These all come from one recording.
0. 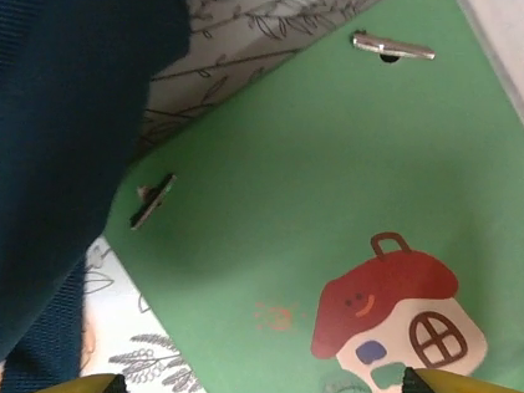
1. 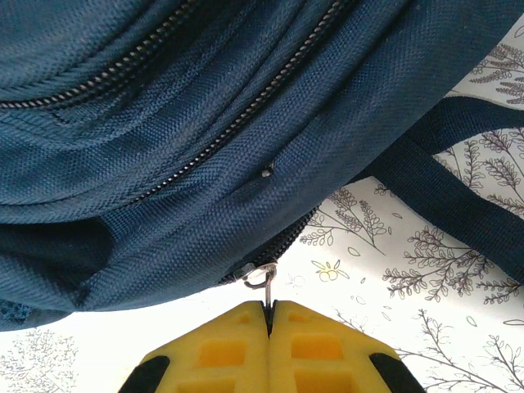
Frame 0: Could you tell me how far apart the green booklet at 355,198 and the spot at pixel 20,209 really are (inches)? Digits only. 2.5
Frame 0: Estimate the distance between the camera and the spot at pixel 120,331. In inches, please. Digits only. 5.3
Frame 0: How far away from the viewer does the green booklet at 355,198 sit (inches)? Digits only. 4.1
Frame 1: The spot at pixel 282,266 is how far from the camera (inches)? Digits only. 6.4
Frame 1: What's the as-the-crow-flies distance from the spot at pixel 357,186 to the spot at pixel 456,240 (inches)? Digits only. 2.1
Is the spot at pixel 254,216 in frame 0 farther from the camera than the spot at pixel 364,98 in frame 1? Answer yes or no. Yes.
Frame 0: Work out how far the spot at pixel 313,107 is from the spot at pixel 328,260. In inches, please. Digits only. 1.3
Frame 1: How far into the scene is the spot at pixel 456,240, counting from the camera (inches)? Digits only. 5.9
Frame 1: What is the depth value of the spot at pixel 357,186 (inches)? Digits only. 6.2
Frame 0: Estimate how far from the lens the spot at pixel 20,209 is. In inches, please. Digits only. 3.1
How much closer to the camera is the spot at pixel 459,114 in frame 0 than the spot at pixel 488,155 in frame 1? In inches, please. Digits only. 2.0
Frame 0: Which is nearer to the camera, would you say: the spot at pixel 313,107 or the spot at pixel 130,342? spot at pixel 313,107
